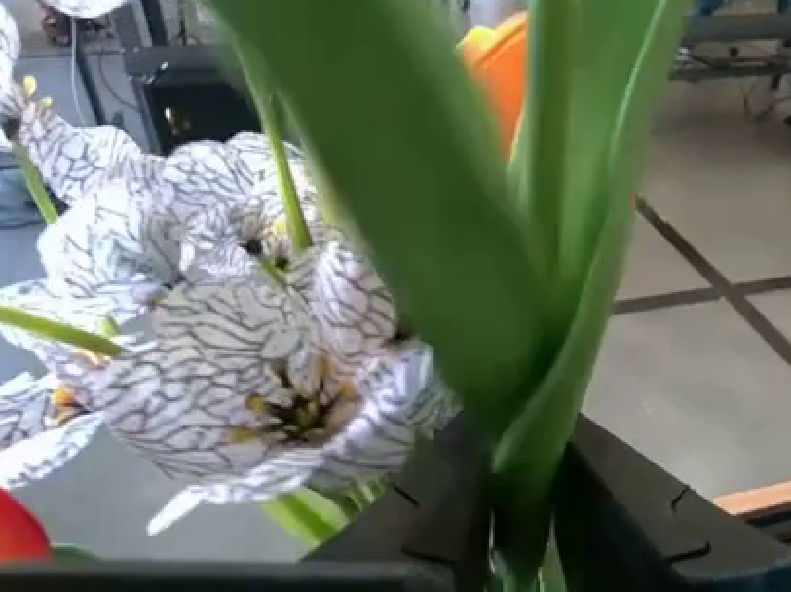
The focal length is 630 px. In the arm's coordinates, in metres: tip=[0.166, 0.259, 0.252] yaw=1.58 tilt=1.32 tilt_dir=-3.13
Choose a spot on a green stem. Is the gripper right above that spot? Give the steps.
Green stem: pixel (521, 460)
Spot straight below the gripper: (526, 440)
Gap right in the image ~ -0.003 m
Gap up in the image ~ -0.017 m
Image right, in the arm's axes = (cos(yaw), sin(yaw)) = (cos(1.58), sin(1.58)) = (-0.009, 1.000)
Image up, in the arm's axes = (-sin(yaw), cos(yaw)) = (-1.000, -0.009)
Move = gap right * image right + gap up * image up = -0.003 * (-0.009, 1.000) + (-0.017) * (-1.000, -0.009) = (0.017, -0.003) m
New position = tip + move = (0.166, 0.259) + (0.017, -0.003) = (0.183, 0.256) m
Length of the move = sqrt(0.017**2 + (-0.003)**2) = 0.017 m
Lined up (within 0.02 m)? 0.017 < 0.02, so yes
